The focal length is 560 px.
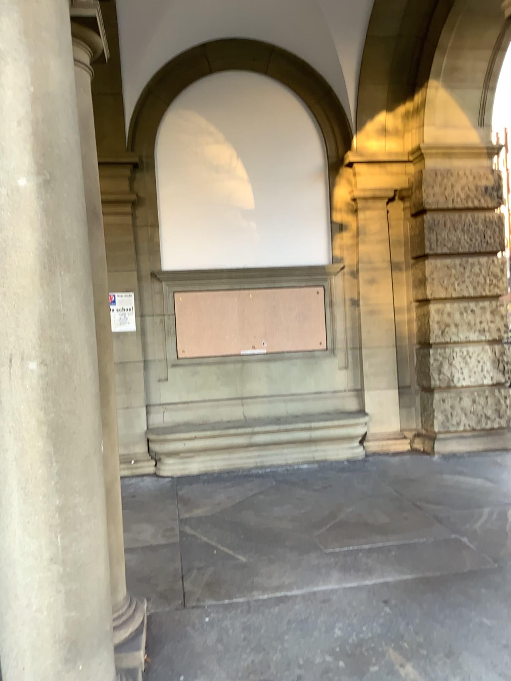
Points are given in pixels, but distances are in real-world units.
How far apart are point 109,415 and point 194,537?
178cm

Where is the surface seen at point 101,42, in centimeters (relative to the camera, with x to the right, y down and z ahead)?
(-77, -147, 285)

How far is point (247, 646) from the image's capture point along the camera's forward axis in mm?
2764

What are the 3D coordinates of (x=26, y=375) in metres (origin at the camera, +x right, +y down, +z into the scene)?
(-0.80, 0.15, 1.98)

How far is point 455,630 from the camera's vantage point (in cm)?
279

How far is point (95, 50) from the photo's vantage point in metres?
2.86

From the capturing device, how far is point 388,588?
325cm

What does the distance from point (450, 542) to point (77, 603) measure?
268 cm

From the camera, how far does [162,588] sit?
337 centimetres

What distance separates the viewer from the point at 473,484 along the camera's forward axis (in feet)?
16.3

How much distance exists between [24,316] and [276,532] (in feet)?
9.23

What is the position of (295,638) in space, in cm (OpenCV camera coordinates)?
(21, 153, 281)

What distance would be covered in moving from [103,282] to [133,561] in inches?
78.9

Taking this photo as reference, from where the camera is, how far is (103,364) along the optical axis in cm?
269

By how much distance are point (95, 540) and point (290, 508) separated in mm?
2749

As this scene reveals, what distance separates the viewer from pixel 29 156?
6.50 feet

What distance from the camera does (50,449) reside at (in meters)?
1.98

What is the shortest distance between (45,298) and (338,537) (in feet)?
9.44
